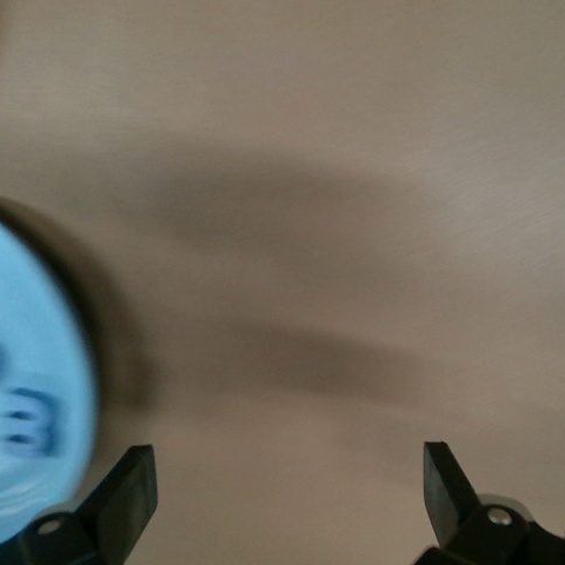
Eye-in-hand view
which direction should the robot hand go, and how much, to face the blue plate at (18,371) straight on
That's 144 mm left and 7 mm up.

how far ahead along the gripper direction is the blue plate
That'd be 71 mm.

